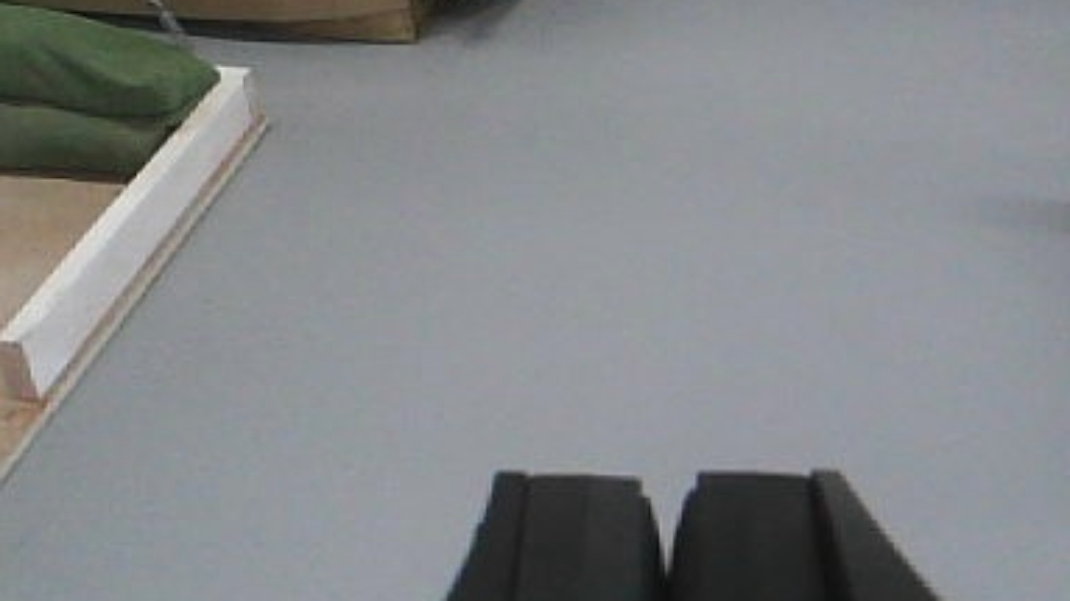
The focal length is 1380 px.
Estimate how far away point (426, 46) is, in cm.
233.5
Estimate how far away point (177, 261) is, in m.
1.775
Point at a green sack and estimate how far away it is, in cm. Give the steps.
Pixel: (18, 54)
Endpoints: (17, 99), (26, 9)
Size in the image = sqrt((26 - 17)^2 + (99 - 9)^2) = 90 px
Physical size: about 12.3 cm
Distance = focal length * physical size / size in the image = 1380 * 12.3 / 90 = 188.6 cm
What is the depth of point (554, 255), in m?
1.801
